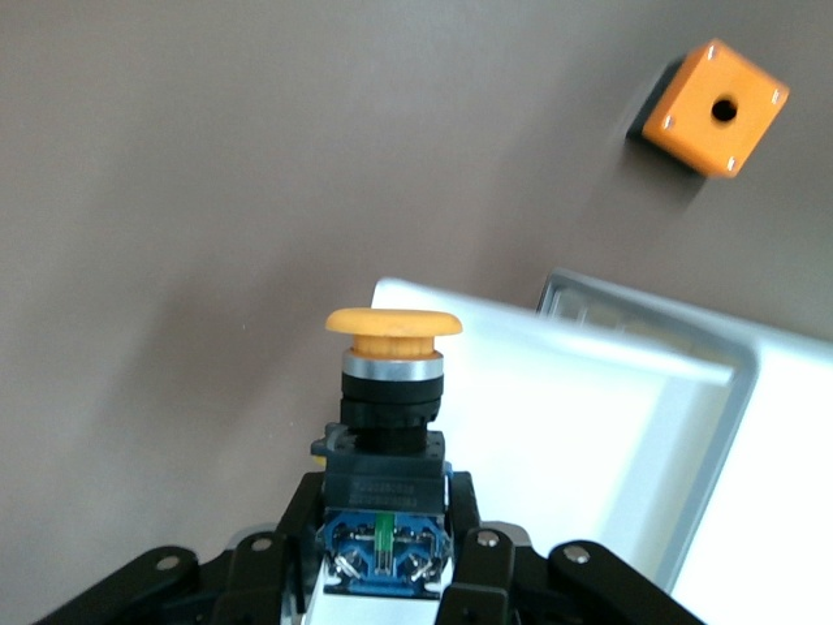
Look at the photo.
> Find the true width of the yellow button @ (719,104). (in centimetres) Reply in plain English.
Best guess: 8.4cm.
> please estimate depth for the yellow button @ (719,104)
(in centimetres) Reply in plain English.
Roughly 40.0cm.
